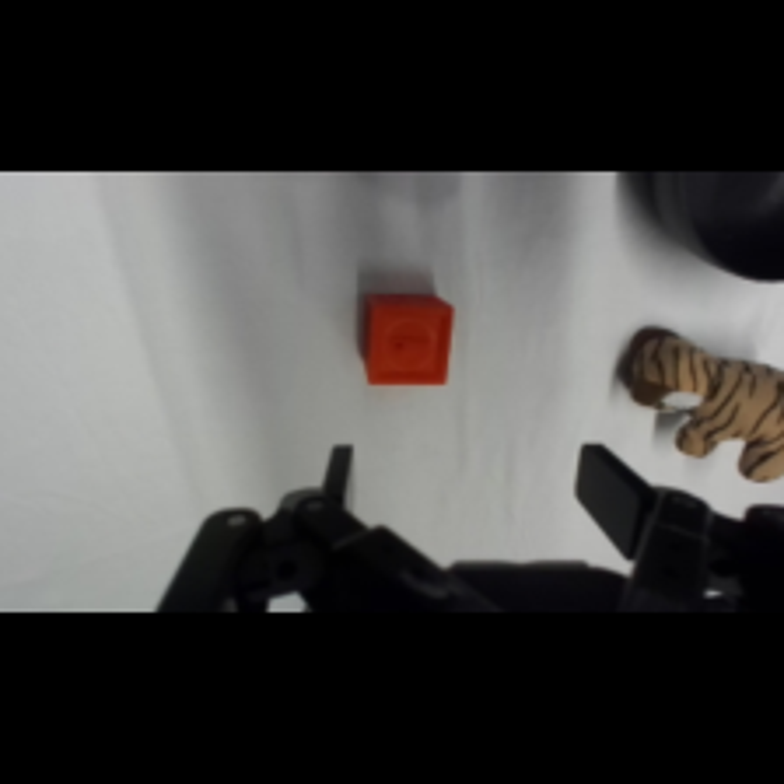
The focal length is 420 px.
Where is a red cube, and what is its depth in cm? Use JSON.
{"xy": [407, 337], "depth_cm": 28.2}
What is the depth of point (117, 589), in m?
0.394
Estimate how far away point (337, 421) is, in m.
0.355
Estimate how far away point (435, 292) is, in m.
0.325
